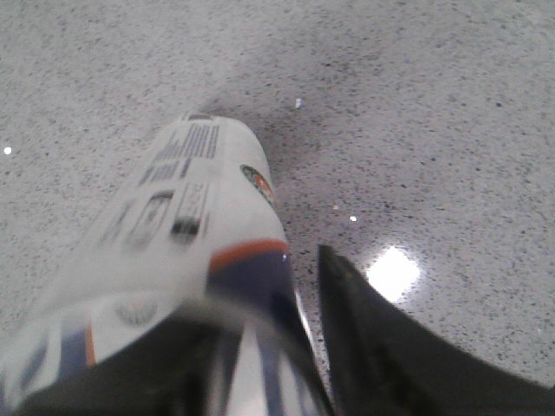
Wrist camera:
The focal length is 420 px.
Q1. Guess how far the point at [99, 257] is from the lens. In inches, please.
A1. 5.4 in

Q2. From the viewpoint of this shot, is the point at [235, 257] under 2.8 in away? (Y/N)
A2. N

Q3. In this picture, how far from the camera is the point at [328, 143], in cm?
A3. 29.6 cm

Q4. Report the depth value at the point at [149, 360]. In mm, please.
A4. 69 mm

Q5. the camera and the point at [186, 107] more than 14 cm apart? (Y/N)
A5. Y

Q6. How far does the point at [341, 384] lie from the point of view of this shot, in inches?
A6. 3.7 in

